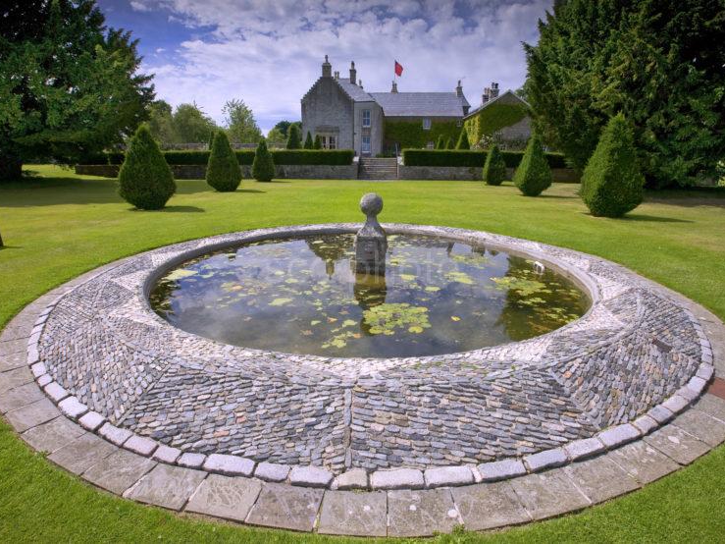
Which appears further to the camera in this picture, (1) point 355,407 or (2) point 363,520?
(1) point 355,407

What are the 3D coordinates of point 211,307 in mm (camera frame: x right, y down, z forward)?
(-2422, 574, 6417)

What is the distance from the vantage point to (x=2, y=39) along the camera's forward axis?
74.4 ft

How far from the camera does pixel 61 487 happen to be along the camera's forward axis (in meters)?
2.98

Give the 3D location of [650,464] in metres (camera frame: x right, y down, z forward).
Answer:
(2.33, 1.55, 3.22)

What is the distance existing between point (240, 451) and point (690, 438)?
12.8ft

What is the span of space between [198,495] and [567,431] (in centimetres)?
306

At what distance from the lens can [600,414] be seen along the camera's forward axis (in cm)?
372

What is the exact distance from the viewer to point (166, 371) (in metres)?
4.06

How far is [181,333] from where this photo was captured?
4.88 m

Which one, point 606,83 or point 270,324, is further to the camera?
point 606,83

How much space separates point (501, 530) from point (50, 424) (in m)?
3.90

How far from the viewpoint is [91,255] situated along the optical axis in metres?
9.29

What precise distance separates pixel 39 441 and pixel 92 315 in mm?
2417

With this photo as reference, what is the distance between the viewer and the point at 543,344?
185 inches

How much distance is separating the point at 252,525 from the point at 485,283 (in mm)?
5980

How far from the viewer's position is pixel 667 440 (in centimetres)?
350

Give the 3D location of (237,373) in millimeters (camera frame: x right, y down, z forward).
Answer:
(-1244, 1014, 3998)

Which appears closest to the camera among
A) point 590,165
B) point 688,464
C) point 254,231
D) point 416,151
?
point 688,464

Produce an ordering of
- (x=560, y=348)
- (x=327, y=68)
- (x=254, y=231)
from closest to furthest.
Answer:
(x=560, y=348)
(x=254, y=231)
(x=327, y=68)

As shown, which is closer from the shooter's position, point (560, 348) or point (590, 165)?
point (560, 348)

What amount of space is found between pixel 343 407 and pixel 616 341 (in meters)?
3.45

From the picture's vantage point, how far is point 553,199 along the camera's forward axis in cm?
2091
